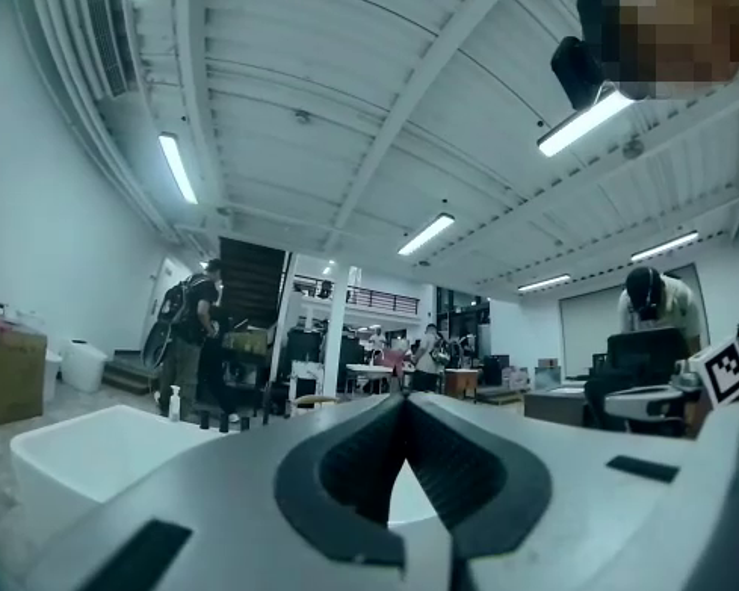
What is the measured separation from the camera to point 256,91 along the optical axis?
1.43 meters

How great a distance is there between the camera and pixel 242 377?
3.28m

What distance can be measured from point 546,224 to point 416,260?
7.994 feet

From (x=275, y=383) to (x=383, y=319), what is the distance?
3.19m

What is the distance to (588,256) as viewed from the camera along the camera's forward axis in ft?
9.32

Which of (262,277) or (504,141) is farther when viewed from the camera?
(262,277)

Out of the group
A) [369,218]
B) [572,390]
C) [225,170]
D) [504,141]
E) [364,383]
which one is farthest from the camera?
[364,383]

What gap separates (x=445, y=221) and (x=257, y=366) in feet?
11.00

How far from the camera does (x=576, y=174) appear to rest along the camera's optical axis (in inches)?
63.80

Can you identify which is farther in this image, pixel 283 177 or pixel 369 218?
pixel 369 218

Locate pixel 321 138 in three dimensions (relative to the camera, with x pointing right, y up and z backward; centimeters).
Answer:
(-50.6, 150.9, -192.2)

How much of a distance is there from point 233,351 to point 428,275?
3.78m

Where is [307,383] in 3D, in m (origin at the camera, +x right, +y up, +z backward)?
(-0.874, -1.220, -3.085)

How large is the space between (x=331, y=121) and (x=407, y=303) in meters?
4.87

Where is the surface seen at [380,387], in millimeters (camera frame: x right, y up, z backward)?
(165, -1649, -3941)

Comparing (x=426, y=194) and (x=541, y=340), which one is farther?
(x=541, y=340)

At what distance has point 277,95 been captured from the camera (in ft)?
4.87

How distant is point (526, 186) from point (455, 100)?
4.448 feet

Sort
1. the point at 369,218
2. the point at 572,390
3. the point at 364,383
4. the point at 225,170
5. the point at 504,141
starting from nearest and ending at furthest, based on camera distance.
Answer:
the point at 572,390, the point at 504,141, the point at 225,170, the point at 369,218, the point at 364,383

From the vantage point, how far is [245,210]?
3.29 m

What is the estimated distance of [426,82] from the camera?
1.14m

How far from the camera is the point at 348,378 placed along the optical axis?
387.4cm

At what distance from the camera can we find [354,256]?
426.3 centimetres
